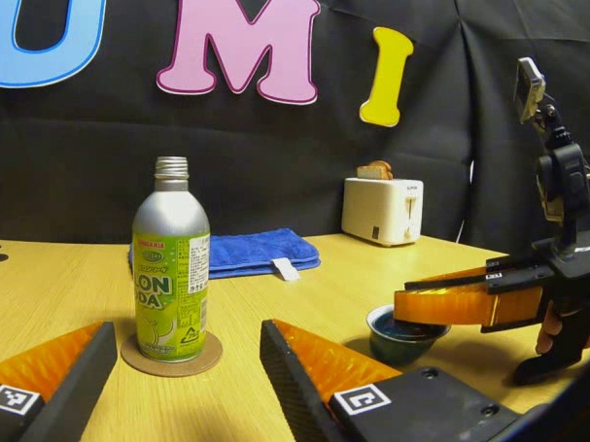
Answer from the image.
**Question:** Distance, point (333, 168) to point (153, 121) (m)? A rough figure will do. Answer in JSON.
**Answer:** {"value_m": 0.45}

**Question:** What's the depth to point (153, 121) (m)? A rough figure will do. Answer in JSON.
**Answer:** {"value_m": 0.51}

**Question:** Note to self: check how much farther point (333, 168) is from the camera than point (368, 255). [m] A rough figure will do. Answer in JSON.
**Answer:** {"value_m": 0.13}

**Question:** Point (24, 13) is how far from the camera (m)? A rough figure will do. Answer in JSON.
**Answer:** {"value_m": 0.29}

